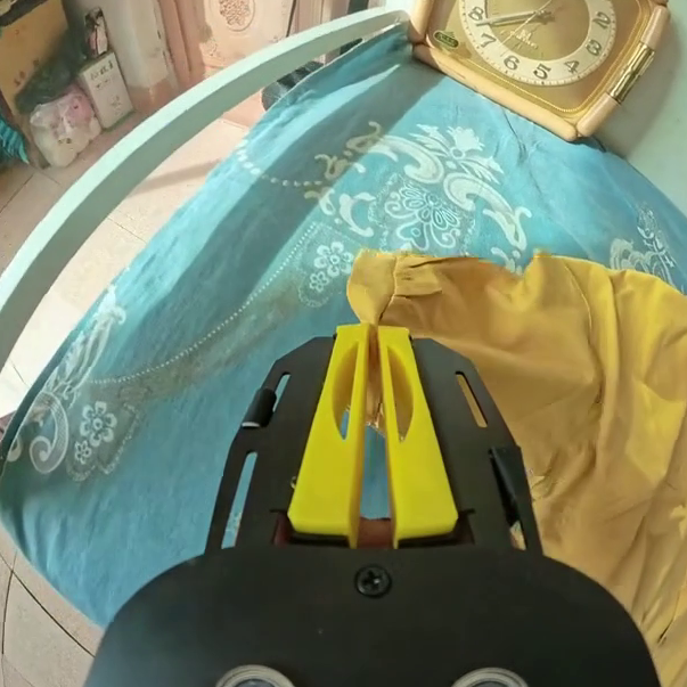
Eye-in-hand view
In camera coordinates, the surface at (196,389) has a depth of 9.4 inches.
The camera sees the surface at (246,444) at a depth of 3.1 inches.
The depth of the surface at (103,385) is 9.0 inches.
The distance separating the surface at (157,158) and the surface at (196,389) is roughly 7.5 inches.
